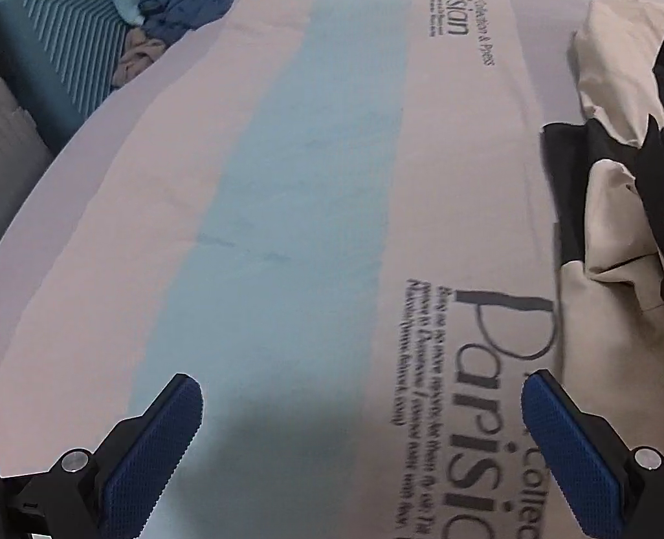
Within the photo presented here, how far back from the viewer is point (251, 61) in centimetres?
43.7

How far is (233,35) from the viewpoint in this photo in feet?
1.595

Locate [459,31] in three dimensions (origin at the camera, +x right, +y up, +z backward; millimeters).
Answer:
(157, 306, -422)

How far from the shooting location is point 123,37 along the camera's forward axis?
1.689ft

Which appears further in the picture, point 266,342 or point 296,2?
point 296,2

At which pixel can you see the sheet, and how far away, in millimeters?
[298, 181], 316 millimeters

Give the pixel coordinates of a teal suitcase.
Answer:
[53, 33]

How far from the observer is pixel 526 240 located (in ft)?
0.848

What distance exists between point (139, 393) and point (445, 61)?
43.9 cm

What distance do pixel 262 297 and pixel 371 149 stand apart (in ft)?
0.523

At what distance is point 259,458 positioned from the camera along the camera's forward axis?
0.652 ft

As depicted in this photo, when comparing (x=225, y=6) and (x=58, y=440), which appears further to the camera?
(x=225, y=6)

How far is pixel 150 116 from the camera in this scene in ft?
1.337

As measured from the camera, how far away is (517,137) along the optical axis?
0.320 meters

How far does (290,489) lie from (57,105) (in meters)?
0.574

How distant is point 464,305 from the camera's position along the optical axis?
23.9 cm

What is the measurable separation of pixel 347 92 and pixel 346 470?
0.342 m

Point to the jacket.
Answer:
(642, 209)

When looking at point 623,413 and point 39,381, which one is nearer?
point 623,413

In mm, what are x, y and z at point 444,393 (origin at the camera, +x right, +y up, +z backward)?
(63, -70, -208)
